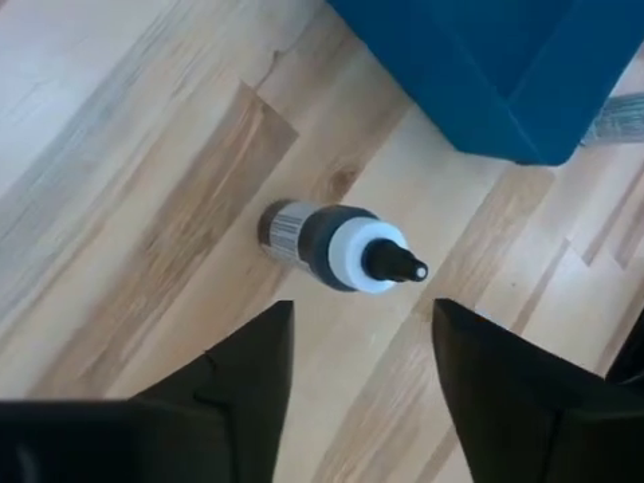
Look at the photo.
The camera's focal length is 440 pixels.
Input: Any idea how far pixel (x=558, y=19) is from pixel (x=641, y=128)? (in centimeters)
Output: 9.8 cm
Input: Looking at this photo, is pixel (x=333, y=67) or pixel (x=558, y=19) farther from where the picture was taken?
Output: Pixel (x=558, y=19)
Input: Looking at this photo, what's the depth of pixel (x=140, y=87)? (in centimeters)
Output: 20.6 cm
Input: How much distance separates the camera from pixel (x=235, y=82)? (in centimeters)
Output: 22.4 cm
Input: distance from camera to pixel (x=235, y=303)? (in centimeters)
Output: 24.1 cm
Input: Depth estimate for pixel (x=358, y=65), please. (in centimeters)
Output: 25.2 cm
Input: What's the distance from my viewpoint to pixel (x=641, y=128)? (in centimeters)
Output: 28.9 cm
